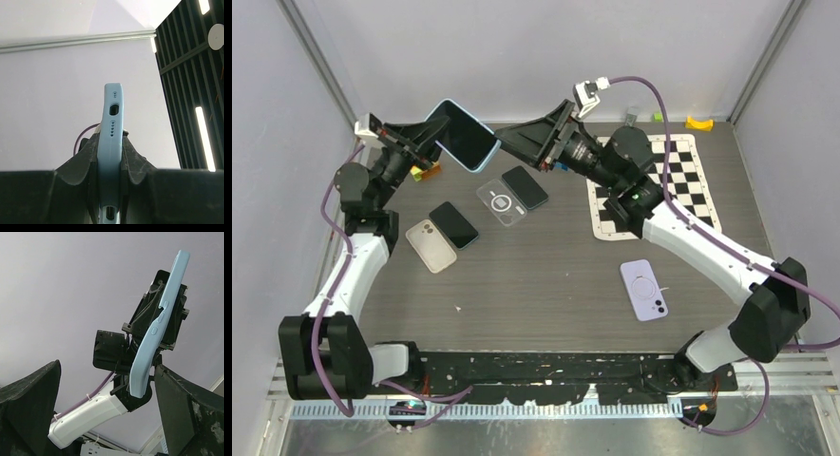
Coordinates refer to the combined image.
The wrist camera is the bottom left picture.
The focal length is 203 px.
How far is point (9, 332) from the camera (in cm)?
70.6
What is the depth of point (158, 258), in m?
0.61
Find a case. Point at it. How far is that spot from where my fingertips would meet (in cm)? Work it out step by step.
Where the fingertips would meet: at (106, 367), depth: about 14.9 cm
Case: at (158, 325), depth: about 17.9 cm
Forward = object depth - fingertip depth = 17.9 - 14.9 = 3.0 cm
Right of the fingertips: about 4.5 cm
Down from the fingertips: about -3.4 cm
Straight-line distance = sqrt(forward^2 + right^2 + down^2) = sqrt(3.0^2 + 4.5^2 + (-3.4)^2) = 6.4 cm
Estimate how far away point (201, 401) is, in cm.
7.8
